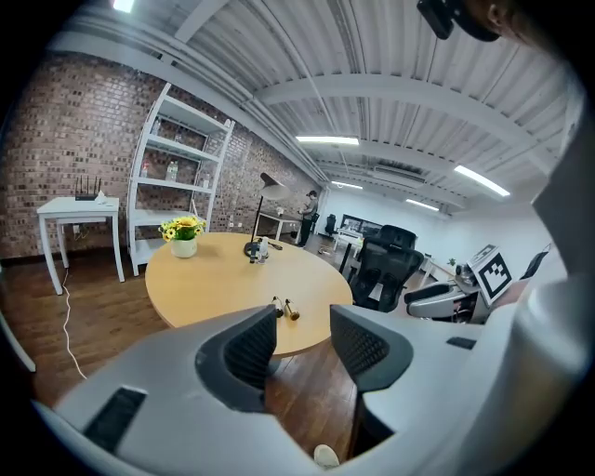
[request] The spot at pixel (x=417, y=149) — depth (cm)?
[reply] 217.0 cm
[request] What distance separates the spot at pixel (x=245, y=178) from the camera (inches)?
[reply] 109.9 in
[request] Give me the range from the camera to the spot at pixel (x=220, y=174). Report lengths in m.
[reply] 2.258 m
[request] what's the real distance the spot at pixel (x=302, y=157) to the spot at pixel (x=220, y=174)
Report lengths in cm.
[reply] 242.8 cm
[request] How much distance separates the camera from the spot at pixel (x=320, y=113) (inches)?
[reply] 88.2 in
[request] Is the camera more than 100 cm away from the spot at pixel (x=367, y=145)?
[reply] Yes
